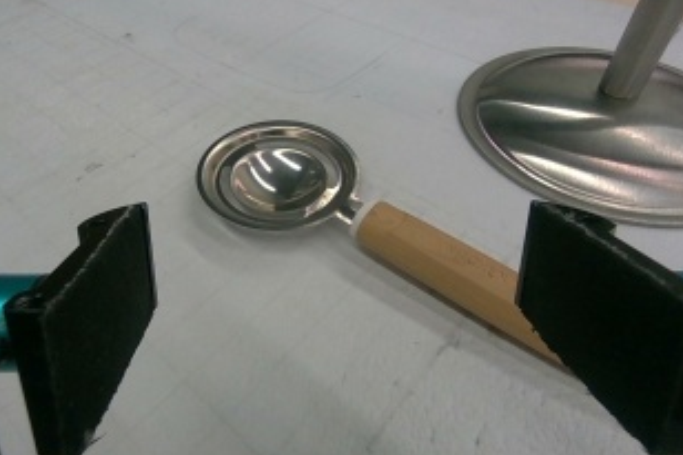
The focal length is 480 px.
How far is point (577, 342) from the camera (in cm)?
8.4
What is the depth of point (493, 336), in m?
0.169
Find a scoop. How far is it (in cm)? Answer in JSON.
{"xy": [278, 169], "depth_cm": 22.3}
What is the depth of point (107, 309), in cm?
7.8
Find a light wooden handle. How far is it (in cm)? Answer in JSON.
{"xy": [418, 249], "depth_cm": 17.5}
